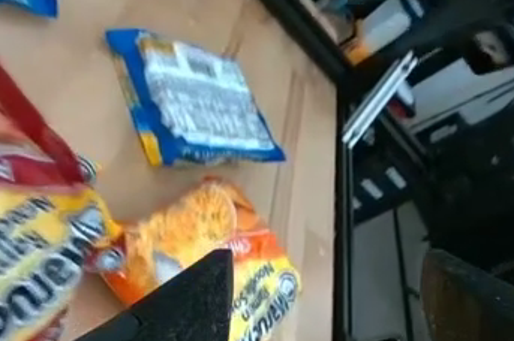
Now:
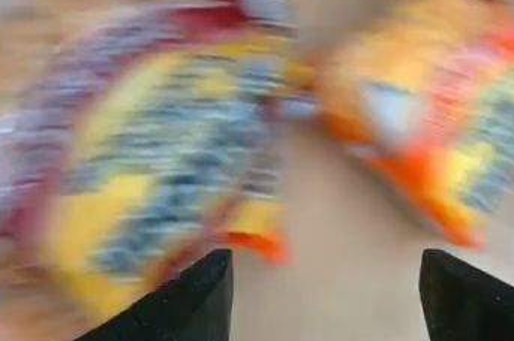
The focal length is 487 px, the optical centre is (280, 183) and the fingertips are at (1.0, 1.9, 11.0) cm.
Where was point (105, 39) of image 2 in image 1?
out of view
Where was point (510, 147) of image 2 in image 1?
[254, 322]
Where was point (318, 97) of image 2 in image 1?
[124, 256]
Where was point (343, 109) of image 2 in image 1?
[136, 273]
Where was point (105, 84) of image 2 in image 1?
out of view
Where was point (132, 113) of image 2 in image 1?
out of view
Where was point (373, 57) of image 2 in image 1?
[161, 233]
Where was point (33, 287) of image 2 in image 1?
out of view
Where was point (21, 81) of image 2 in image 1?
out of view
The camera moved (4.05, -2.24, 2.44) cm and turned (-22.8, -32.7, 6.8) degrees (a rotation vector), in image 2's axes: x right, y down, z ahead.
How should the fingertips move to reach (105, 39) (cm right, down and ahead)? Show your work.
In image 1: out of view, so can't triangulate
Depth by eye ≈ 16.0 cm
Right of the camera = (x − centre x) × depth / focal length = (105 − 280) × 16.0 / 487 = -5.7 cm
Down from the camera = (y − centre y) × depth / focal length = (39 − 183) × 16.0 / 487 = -4.7 cm
From the fingertips = (right, down, depth) − fingertips = (-5.7, -4.7, 16.0) − (1.0, 1.9, 11.0) = (-6.7, -6.6, 5.0) cm
If I closed now, would that point be between the fingertips? no
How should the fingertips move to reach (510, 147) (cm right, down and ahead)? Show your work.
In image 1: (254, 322)
Lens distortion: small
Corrected for the turn = (254, 322) rotated by (22.8, 32.7, -6.8) degrees = (564, 109)
Shift in x = 564 − 510 = 54 px
Pixels from centre = 564 − 280 = 284 px
Depth = (focal length × move right − pixels from centre × move ahead) / shift = (487 × 4.05 − 284 × 2.44) / 54 = (1972.35 − 692.96) / 54 = 1279.39 / 54 = 23.7 cm
Right of the camera = (x − centre x) × depth / focal length = (510 − 280) × 23.7 / 487 = 11.2 cm
Down from the camera = (y − centre y) × depth / focal length = (147 − 183) × 23.7 / 487 = -1.8 cm
From the fingertips = (right, down, depth) − fingertips = (11.2, -1.8, 23.7) − (1.0, 1.9, 11.0) = (10.2, -3.7, 12.7) cm
If I closed now, would that point be between the fingertips? no
